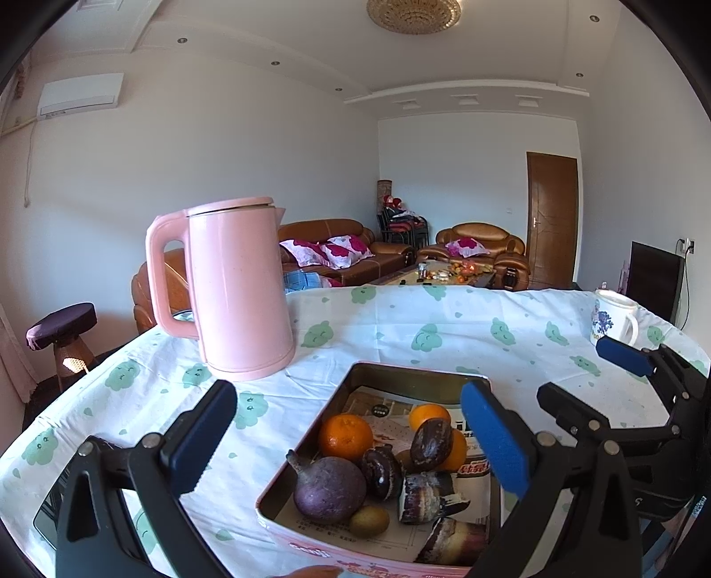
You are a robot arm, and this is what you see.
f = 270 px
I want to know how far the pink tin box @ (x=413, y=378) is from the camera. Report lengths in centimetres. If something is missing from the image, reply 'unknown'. 27.6 centimetres
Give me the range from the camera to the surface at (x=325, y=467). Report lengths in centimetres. 15.5 centimetres
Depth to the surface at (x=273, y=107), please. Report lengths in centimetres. 248.9 centimetres
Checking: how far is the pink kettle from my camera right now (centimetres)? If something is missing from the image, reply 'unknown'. 31.3 centimetres
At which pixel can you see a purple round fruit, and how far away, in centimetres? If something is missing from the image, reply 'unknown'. (x=329, y=489), 14.0 centimetres
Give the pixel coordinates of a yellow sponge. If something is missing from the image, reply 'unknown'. unknown
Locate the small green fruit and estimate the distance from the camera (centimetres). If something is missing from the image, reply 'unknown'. (x=368, y=520), 13.5 centimetres
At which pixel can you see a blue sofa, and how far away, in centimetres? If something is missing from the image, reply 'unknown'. unknown
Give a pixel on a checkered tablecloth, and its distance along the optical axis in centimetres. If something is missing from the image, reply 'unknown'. unknown
